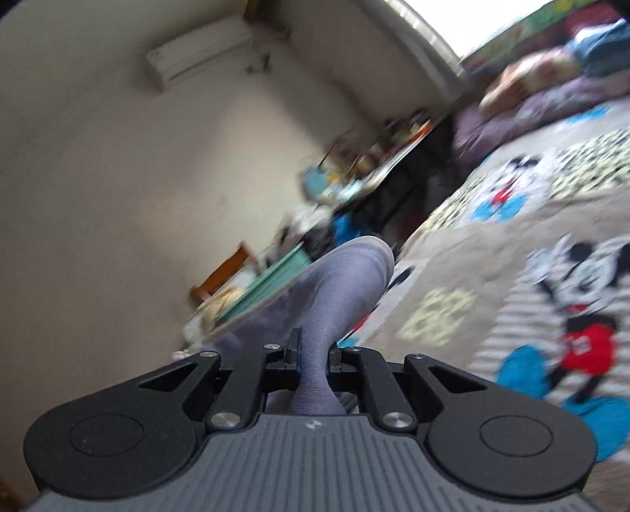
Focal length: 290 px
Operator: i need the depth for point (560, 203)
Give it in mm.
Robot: 456 mm
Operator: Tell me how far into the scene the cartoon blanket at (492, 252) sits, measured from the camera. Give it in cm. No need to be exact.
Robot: 55 cm
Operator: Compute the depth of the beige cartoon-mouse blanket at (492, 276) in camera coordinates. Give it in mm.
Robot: 494 mm
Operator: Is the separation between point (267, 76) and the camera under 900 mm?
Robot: no
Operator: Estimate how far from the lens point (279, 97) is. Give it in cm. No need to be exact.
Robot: 187 cm
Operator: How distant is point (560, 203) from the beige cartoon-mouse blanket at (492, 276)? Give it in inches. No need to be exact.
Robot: 10 in
